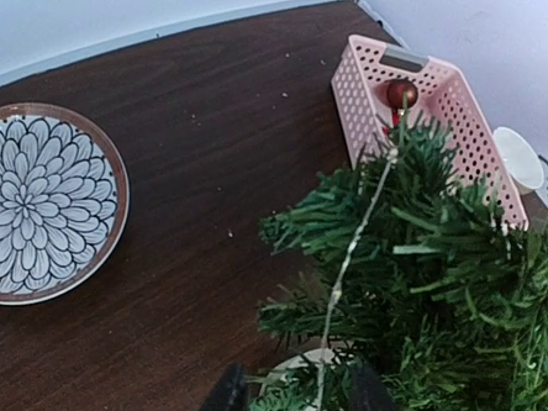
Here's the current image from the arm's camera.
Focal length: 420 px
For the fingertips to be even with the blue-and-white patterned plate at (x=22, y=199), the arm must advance 23 centimeters.
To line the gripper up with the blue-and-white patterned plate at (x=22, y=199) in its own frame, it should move 26 centimeters to the left and 8 centimeters down.
